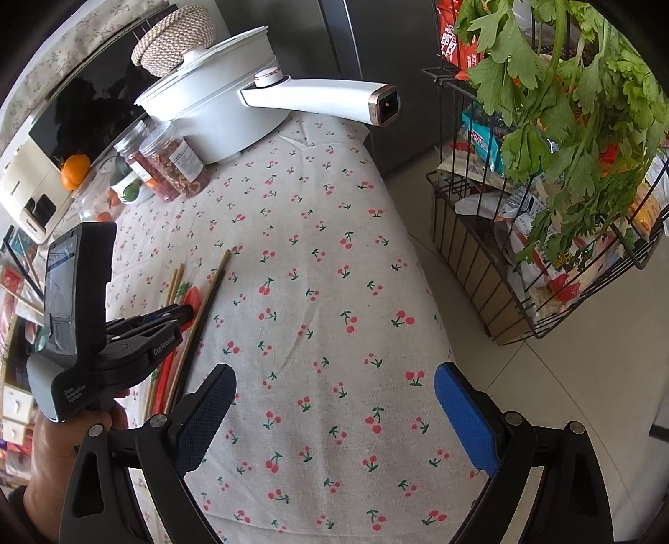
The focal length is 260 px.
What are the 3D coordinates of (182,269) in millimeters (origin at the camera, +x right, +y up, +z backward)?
(-186, 31, -270)

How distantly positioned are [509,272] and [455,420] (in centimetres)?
27.3

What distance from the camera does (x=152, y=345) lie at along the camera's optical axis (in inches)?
5.03

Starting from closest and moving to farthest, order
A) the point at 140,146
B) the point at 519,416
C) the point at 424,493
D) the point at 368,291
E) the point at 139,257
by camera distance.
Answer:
1. the point at 519,416
2. the point at 424,493
3. the point at 368,291
4. the point at 140,146
5. the point at 139,257

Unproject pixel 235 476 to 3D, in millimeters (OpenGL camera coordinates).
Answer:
(-84, -150, -162)

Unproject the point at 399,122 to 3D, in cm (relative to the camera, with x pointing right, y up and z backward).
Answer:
(15.2, 41.5, -50.7)

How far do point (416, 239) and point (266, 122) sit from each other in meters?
0.407

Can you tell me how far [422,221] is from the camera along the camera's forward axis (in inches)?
22.96

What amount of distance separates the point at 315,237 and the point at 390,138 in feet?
1.542

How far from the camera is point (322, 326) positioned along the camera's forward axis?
0.668 feet

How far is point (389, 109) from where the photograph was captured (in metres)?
0.180

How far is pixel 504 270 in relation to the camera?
11.36 inches

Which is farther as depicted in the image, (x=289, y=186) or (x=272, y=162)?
(x=272, y=162)

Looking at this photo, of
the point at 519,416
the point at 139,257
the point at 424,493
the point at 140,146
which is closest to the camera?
the point at 519,416

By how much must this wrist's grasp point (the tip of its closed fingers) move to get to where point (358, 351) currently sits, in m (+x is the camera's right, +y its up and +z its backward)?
(0.015, -0.005, -0.057)

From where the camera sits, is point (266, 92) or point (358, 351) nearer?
point (358, 351)

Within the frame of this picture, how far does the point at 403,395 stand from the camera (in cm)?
16.5

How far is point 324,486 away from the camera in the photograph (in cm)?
14.7

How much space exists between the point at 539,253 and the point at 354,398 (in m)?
0.231

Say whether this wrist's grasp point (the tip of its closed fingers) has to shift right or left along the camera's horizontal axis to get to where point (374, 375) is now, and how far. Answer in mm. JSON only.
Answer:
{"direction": "right", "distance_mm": 26}

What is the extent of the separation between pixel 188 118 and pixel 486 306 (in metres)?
0.537

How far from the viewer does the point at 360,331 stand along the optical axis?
0.633 ft

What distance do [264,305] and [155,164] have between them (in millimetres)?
270

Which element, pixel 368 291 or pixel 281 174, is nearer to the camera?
pixel 368 291

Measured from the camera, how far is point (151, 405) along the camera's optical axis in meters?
0.194

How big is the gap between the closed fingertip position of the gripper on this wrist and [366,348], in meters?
0.060

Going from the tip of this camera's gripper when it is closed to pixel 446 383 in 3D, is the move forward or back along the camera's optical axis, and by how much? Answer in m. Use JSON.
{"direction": "back", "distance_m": 0.029}
